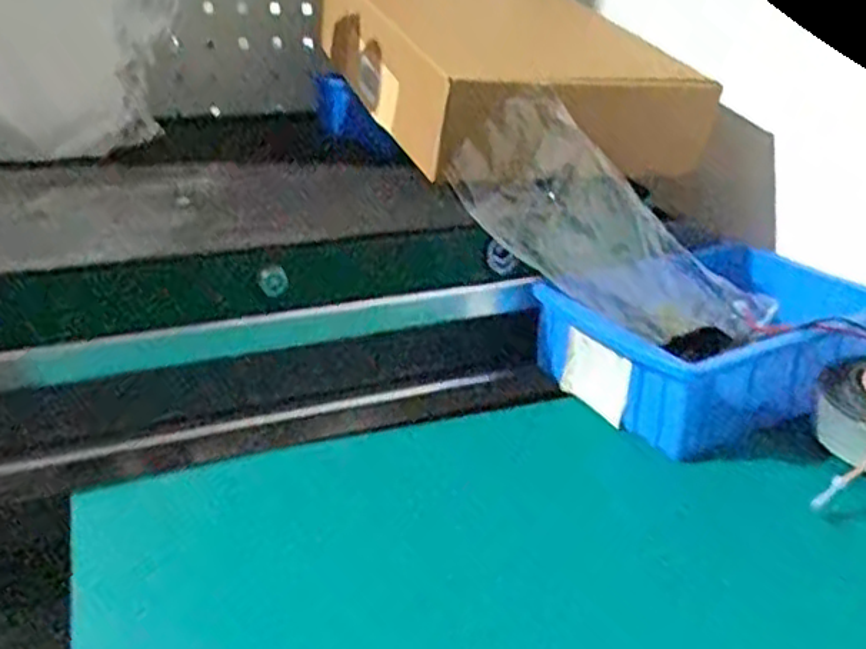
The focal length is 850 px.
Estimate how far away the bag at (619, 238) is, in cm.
66.2
